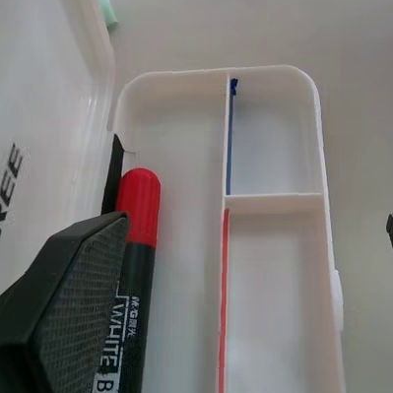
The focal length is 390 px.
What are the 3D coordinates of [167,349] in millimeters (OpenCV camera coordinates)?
(-11, 60, 154)

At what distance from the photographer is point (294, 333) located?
144 millimetres

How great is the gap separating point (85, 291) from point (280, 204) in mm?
103

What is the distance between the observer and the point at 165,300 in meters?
0.16

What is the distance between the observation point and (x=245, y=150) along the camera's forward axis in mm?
182

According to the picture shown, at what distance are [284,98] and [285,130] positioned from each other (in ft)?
0.06

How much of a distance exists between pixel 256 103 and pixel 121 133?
6.8 centimetres

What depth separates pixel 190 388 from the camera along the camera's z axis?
146 millimetres

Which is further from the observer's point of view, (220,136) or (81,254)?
(220,136)

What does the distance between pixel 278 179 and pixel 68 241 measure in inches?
4.53

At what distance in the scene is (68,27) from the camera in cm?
16.4

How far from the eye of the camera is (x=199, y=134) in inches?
7.56

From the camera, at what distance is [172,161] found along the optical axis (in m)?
0.19

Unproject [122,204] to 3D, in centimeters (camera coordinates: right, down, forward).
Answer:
(-3.1, 0.3, 16.9)

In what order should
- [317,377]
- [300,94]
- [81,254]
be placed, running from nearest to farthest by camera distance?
[81,254]
[317,377]
[300,94]

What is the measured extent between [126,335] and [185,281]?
32mm

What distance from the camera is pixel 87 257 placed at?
0.07 meters

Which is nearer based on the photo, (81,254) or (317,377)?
(81,254)

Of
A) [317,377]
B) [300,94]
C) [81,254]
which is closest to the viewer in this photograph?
[81,254]

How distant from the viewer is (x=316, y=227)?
0.518 ft

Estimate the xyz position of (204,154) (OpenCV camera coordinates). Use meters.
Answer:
(0.004, -0.020, 0.187)

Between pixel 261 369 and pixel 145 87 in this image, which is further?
pixel 145 87

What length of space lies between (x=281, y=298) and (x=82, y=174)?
9.8cm
